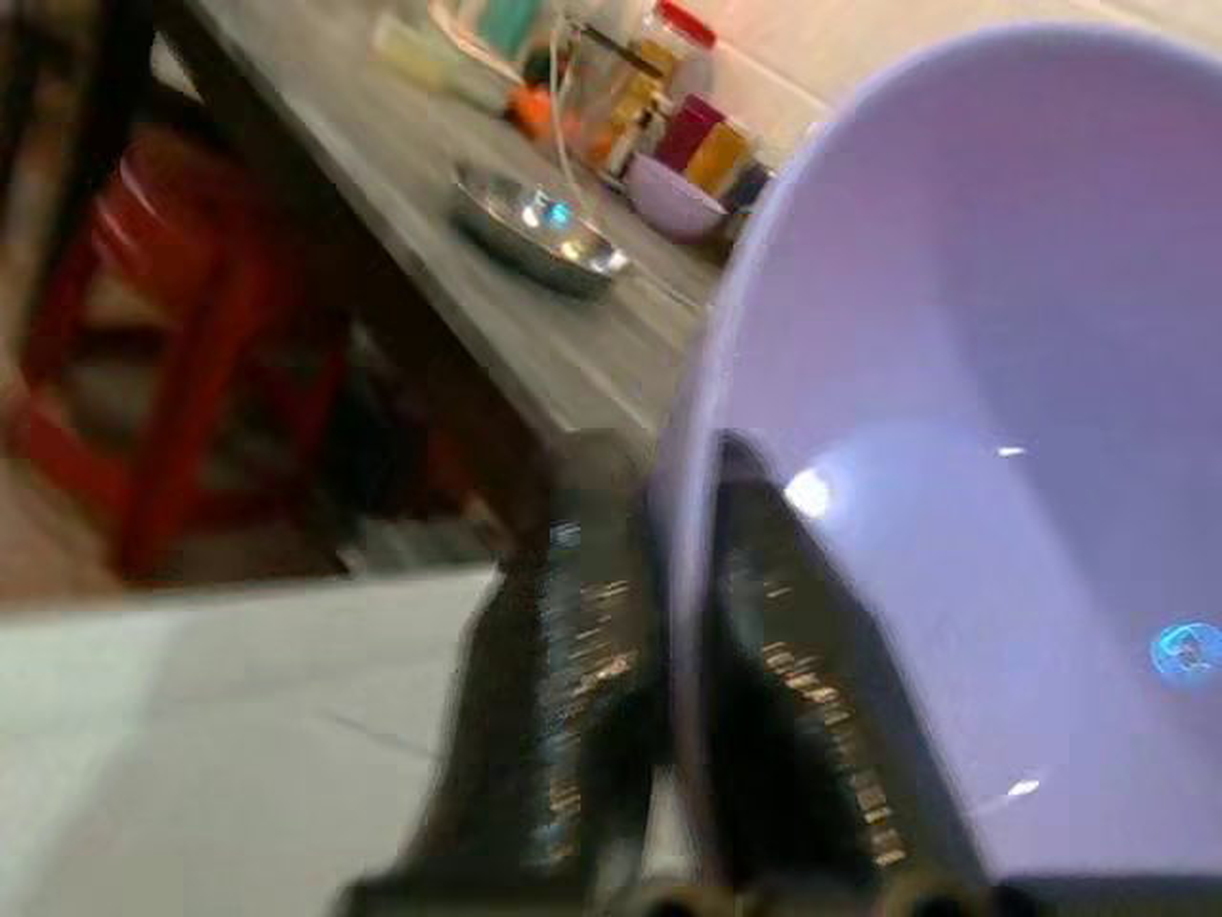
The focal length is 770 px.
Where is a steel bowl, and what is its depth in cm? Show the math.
Pixel: (531, 230)
Edge pixels: (455, 185), (615, 278)
Size in the image = √((615 - 455)² + (278 - 185)²) = 185 px
Actual size ≈ 13.1 cm
Depth = focal length · actual size / size in the image = 770 · 13.1 / 185 = 54.5 cm
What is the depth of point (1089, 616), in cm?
13.8
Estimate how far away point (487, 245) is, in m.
0.523
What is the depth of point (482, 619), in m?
0.066
